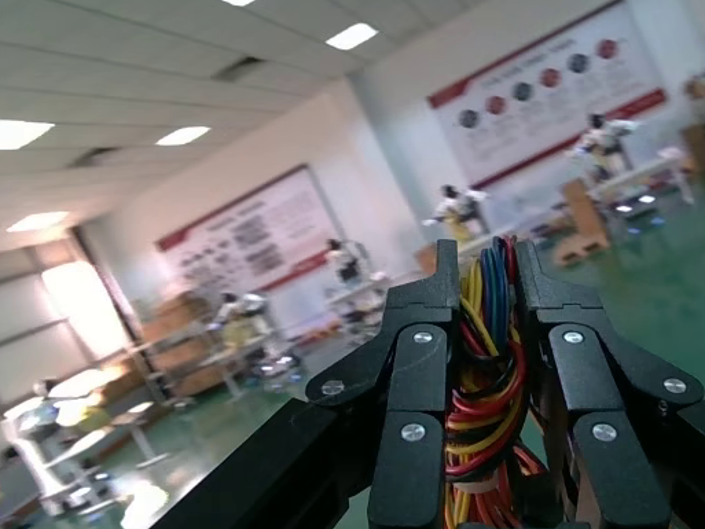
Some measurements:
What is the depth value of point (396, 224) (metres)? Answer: ~7.639 m
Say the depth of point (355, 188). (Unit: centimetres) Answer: ~772.9 cm
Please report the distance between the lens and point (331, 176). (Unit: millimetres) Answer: ~7799 mm
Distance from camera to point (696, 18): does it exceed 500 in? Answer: No
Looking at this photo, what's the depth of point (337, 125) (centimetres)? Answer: ~762.0 cm
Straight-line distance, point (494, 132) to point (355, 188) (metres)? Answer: ~1.907 m
